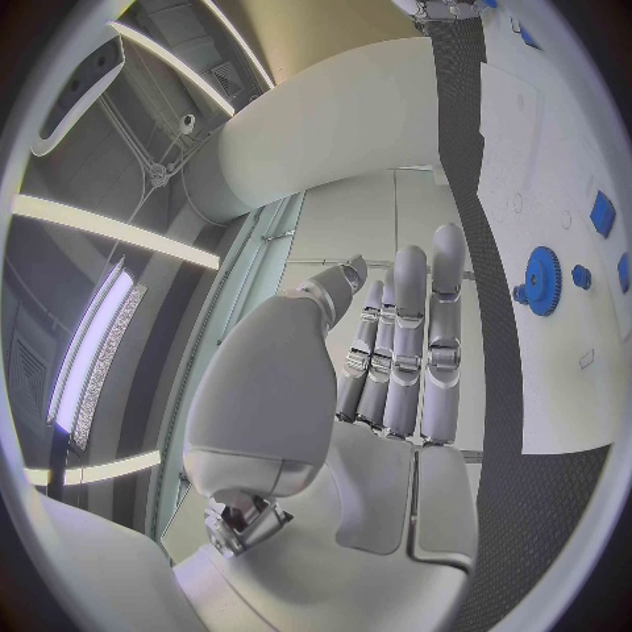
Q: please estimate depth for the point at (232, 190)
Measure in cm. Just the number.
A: 140.8
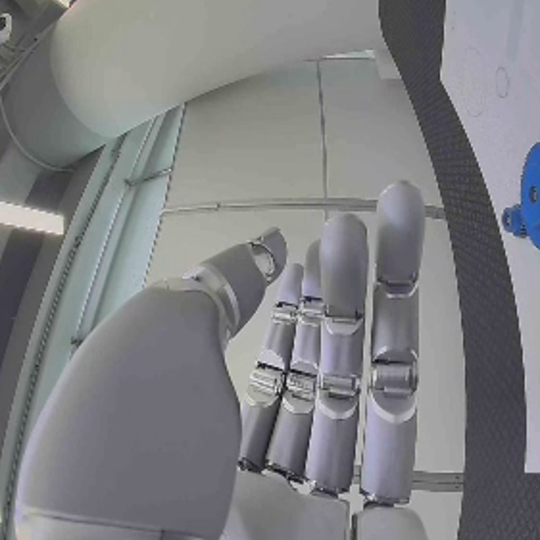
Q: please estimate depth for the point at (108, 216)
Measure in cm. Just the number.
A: 173.4
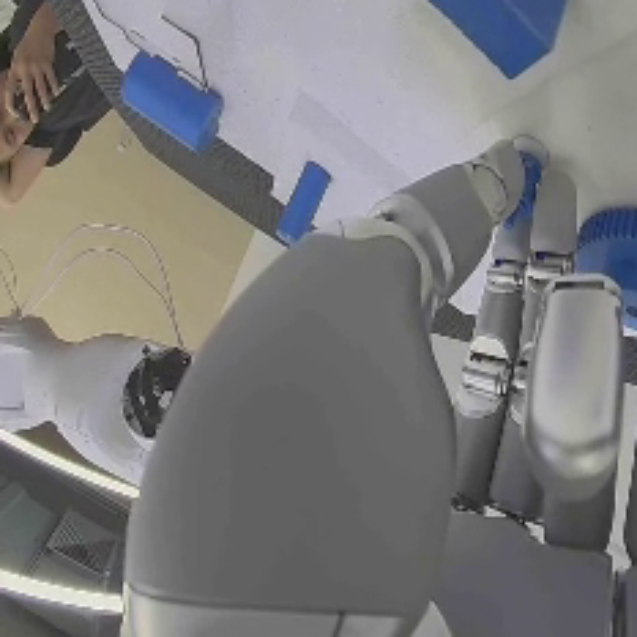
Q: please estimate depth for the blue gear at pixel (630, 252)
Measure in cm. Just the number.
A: 9.0
